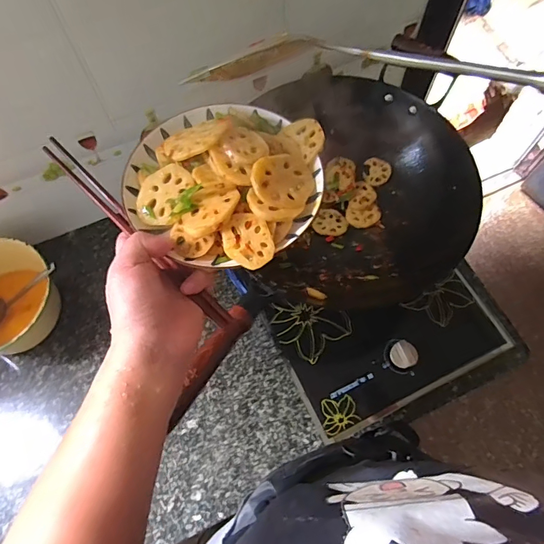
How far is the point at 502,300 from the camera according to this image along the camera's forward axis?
55.93 inches

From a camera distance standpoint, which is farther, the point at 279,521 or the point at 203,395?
the point at 203,395

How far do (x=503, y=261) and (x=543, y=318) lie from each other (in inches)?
8.88

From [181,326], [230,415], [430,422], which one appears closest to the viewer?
[181,326]

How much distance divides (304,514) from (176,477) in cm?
41.3

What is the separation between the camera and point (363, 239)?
0.633 meters

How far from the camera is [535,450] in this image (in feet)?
4.198

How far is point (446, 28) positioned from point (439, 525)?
2.636 ft

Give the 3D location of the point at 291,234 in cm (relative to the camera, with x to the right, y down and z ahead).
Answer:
(1.7, -3.3, 35.7)

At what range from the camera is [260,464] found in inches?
24.95

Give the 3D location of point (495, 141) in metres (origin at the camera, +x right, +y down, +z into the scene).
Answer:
(0.961, -0.558, 1.765)

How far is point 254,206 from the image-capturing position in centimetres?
34.3

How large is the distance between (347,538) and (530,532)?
0.098 meters

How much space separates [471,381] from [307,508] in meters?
0.480

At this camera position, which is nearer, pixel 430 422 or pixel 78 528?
pixel 78 528

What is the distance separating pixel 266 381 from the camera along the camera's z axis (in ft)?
2.232

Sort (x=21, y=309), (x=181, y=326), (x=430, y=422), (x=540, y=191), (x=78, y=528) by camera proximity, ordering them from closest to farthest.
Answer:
1. (x=78, y=528)
2. (x=181, y=326)
3. (x=21, y=309)
4. (x=430, y=422)
5. (x=540, y=191)

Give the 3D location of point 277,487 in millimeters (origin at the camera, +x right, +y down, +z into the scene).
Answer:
(6, 233, 445)

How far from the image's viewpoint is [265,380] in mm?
681

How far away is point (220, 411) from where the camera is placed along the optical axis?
661mm

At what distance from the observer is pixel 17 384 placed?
69.5cm

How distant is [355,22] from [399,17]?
8.0cm

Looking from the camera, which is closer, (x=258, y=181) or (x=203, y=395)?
(x=258, y=181)
